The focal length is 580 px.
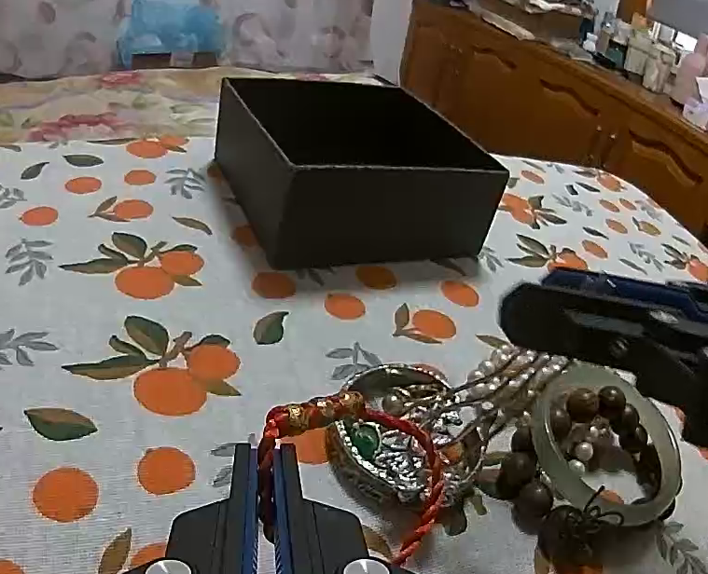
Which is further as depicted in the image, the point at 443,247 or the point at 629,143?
the point at 629,143

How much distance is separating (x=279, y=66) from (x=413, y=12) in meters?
0.64

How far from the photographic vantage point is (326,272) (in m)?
0.29

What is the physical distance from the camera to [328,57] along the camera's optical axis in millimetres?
2170

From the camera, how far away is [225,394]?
0.21 meters

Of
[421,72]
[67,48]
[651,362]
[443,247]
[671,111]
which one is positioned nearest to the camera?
[651,362]

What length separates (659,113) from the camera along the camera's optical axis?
131.0cm

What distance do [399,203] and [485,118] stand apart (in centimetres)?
181.0

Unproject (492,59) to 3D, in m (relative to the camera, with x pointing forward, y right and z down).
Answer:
(1.869, 0.502, -0.794)

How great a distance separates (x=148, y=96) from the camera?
123.4 cm

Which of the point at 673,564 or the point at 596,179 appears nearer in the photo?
the point at 673,564

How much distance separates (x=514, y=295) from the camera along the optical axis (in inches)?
6.27

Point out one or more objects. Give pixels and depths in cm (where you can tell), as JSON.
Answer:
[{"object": "black box", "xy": [359, 183], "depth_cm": 26.1}, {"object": "red cord bracelet", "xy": [364, 430]}]

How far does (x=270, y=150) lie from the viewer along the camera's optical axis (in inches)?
10.43

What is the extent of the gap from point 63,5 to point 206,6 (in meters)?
0.53

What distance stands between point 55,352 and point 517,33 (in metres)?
1.90

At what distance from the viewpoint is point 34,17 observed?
1641mm

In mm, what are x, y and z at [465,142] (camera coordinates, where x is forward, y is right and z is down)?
(328, 67, -85)
